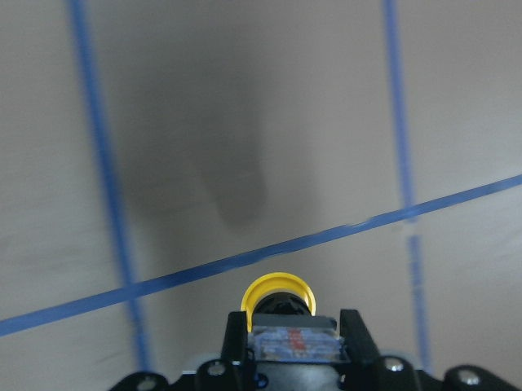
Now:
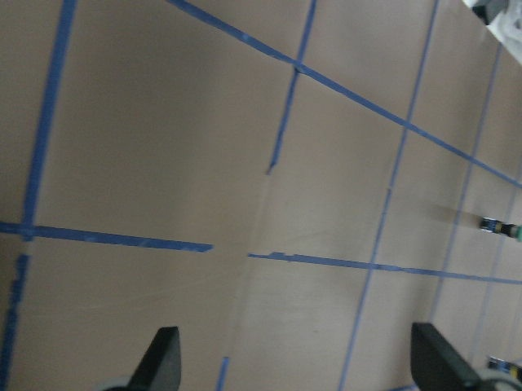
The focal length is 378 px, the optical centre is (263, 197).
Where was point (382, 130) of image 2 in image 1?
out of view
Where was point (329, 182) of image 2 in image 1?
[504, 100]
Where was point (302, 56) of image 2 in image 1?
out of view
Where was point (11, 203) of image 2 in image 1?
[287, 223]
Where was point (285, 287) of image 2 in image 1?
[502, 219]
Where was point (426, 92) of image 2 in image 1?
out of view
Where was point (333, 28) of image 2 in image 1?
out of view
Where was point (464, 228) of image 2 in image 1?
out of view
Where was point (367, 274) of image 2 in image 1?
out of view
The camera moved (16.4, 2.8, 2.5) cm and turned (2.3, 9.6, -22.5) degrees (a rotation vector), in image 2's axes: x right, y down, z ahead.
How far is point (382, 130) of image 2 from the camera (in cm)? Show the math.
Same point in image 1: out of view, so can't triangulate
Estimated depth ≈ 57.9 cm
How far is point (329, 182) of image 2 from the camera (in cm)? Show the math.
Same point in image 1: (504, 100)
Lens distortion: small
Corrected for the turn = (504, 100) rotated by (-2.3, -9.6, 22.5) degrees = (437, 202)
Shift in x = 437 − 329 = 108 px
Pixels from centre = 437 − 263 = 174 px
Depth = (focal length × move right − pixels from centre × move ahead) / shift = (378 × 16.4 − 174 × 2.5) / 108 = (6199.2 − 435) / 108 = 5764.2 / 108 = 53.4 cm
